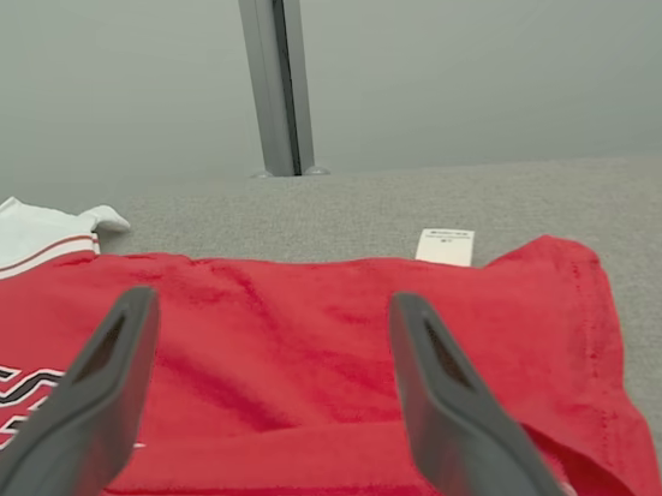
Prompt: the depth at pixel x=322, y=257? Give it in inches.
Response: 12.9 inches

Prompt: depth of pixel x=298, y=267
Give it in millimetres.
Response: 304 millimetres

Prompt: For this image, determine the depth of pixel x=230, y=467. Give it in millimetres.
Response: 189 millimetres

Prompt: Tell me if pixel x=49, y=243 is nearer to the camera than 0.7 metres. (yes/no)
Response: Yes

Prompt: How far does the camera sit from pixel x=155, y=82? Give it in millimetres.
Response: 710 millimetres

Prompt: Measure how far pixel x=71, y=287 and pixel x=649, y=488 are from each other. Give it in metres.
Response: 0.269 metres

